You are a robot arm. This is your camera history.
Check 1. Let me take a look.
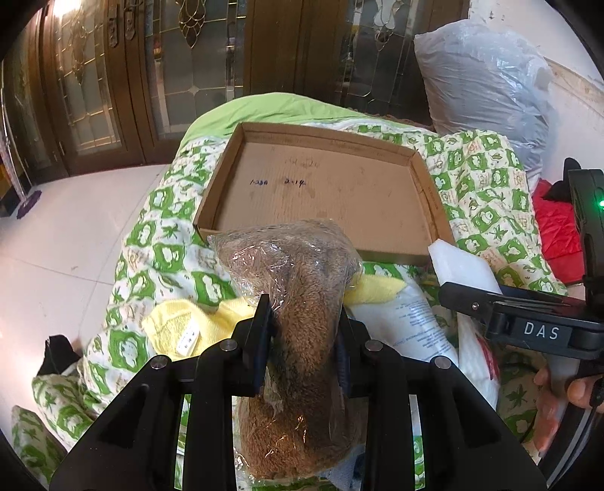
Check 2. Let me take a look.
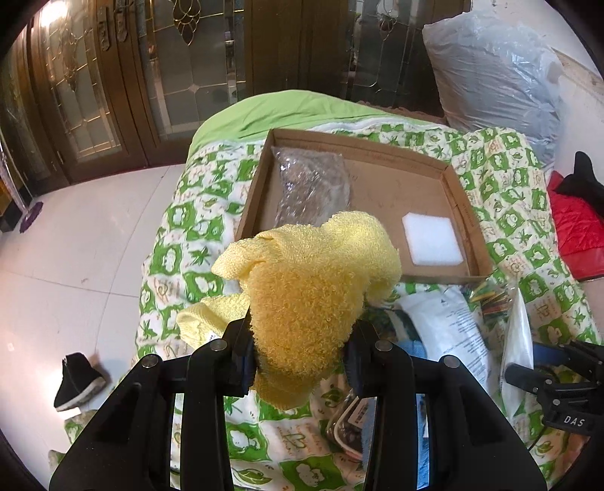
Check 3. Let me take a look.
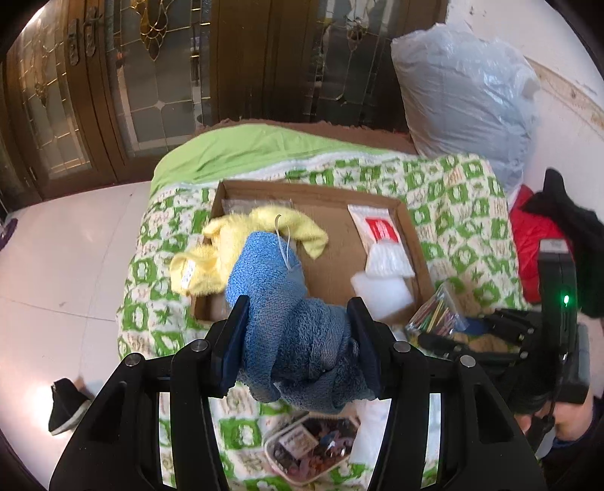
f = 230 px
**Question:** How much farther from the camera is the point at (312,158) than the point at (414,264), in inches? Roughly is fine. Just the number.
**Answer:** 3

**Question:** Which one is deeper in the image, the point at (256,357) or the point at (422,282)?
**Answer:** point at (422,282)

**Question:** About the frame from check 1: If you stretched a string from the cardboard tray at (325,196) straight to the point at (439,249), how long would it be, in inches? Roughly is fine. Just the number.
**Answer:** 6

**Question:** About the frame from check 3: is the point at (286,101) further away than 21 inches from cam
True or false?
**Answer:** True

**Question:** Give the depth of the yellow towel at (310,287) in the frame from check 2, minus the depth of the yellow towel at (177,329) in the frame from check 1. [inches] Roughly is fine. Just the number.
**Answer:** -3

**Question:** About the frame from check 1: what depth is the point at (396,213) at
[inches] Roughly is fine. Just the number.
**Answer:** 12

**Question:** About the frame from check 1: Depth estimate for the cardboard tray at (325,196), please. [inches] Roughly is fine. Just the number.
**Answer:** 12

